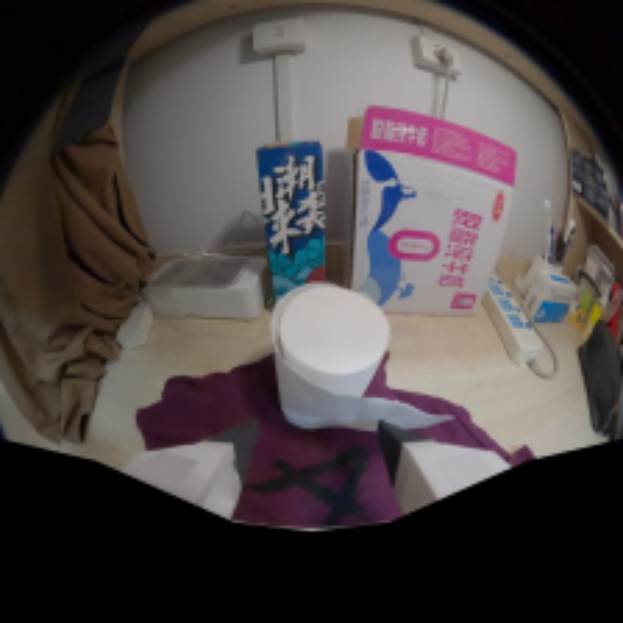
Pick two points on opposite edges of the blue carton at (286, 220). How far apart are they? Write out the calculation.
Physical span: about 6.6 cm
Edges: (264, 222), (323, 217)
Span in the image = sqrt((323 - 264)^2 + (222 - 217)^2) = 59 px
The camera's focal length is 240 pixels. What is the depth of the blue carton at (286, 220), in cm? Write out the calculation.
Distance = focal length * physical span / span in the image = 240 * 6.6 / 59 = 26.8 cm
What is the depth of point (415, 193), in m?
0.231
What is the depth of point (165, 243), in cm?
47.0
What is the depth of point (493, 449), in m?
0.169
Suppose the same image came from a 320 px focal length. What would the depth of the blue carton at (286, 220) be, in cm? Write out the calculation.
Distance = focal length * physical span / span in the image = 320 * 6.6 / 59 = 35.8 cm
